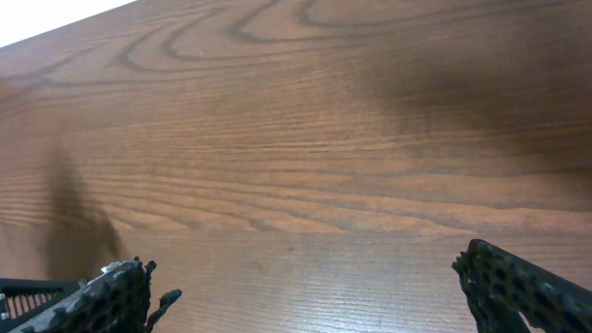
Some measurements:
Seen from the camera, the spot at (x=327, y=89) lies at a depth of 33 cm.
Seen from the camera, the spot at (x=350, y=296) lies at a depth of 28 cm.
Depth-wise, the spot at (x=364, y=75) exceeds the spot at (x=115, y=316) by 24 cm.
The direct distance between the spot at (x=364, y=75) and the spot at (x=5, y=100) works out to 66 cm.
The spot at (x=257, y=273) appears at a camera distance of 32 cm.
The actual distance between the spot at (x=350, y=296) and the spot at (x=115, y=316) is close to 24 cm.
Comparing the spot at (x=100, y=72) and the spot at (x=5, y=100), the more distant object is the spot at (x=5, y=100).
